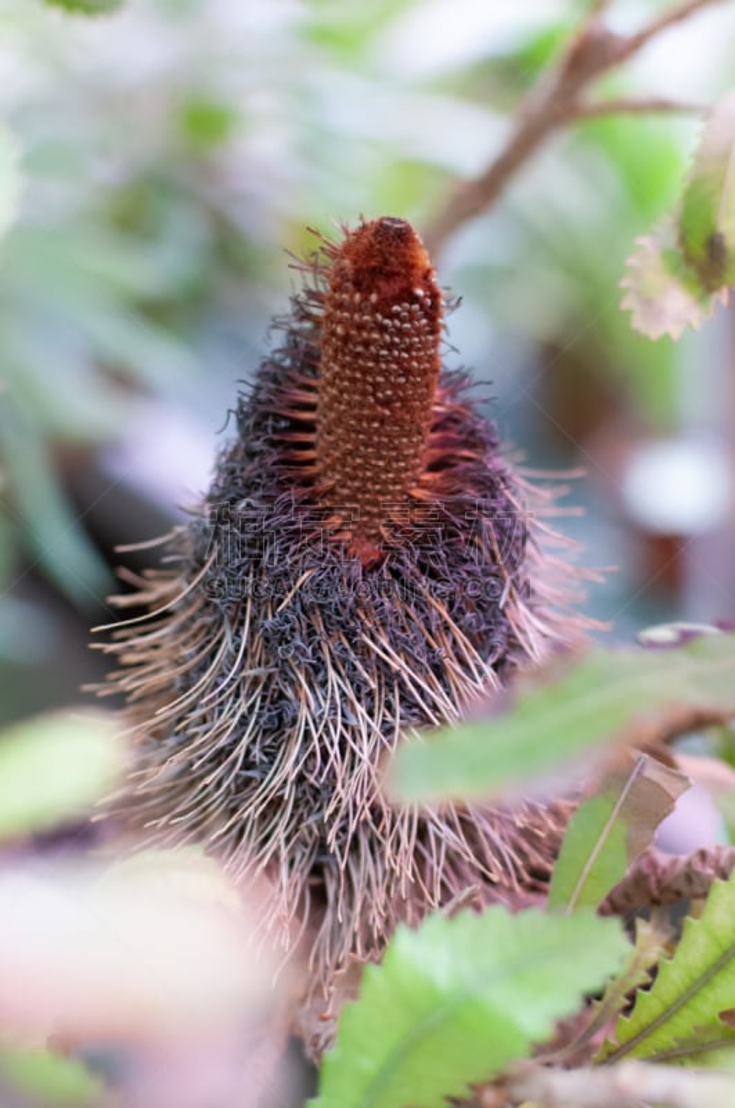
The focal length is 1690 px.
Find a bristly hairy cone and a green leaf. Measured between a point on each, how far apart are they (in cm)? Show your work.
Bristly hairy cone: pixel (341, 621), depth ≈ 27.2 cm
Green leaf: pixel (613, 831), depth ≈ 25.4 cm
Difference across the image ≈ 5.1 cm
Depth difference = 27.2 - 25.4 = 1.8 cm
Distance = √(difference across the image² + depth difference²) = √(5.1² + 1.8²) = 5.4 cm
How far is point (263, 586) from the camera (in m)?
0.274
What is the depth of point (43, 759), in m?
0.237
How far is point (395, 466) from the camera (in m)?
0.278
